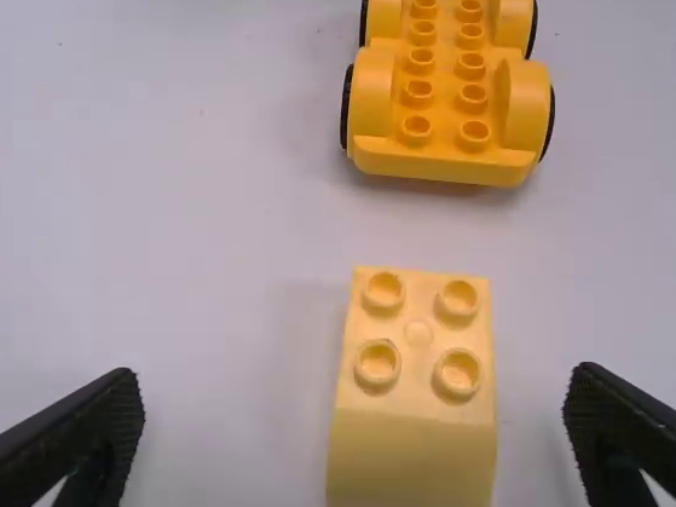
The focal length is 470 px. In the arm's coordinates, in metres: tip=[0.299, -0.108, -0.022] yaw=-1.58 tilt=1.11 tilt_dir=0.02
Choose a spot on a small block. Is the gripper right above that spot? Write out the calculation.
Small block: pixel (416, 409)
Spot straight below the gripper: (354, 392)
Gap right in the image: about 0.012 m
Gap up in the image: about -0.003 m
Image right, in the arm's axes = (cos(yaw), sin(yaw)) = (cos(-1.58), sin(-1.58)) = (-0.009, -1.000)
Image up, in the arm's axes = (-sin(yaw), cos(yaw)) = (1.000, -0.009)
Move = gap right * image right + gap up * image up = 0.012 * (-0.009, -1.000) + (-0.003) * (1.000, -0.009) = (-0.003, -0.012) m
Target = tip + move = (0.299, -0.108) + (-0.003, -0.012) = (0.296, -0.120) m
Distance to move = sqrt((-0.003)^2 + (-0.012)^2) = 0.012 m
Lined up (within 0.02 m)? 0.012 < 0.02, so yes
